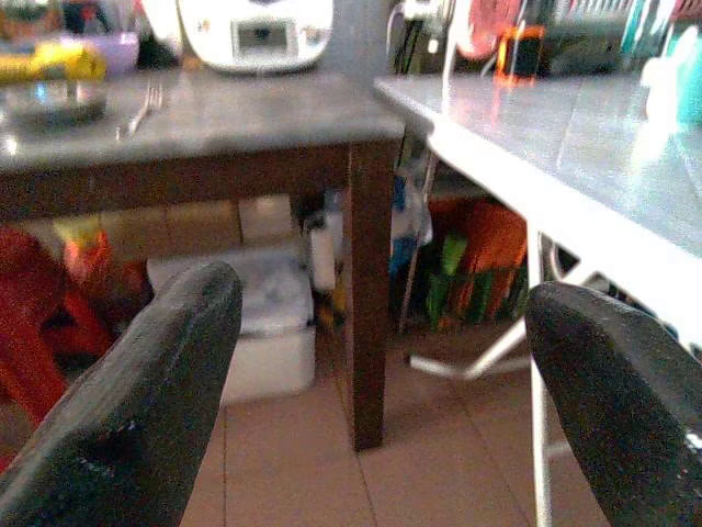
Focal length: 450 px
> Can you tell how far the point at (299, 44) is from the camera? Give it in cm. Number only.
84.5
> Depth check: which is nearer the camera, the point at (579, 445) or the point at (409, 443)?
point at (579, 445)
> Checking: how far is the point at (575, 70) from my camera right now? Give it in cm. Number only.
83.4
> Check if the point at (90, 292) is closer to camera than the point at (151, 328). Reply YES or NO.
NO
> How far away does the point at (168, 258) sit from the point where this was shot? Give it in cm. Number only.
109.9
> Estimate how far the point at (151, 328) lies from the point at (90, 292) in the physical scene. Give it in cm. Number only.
123.9
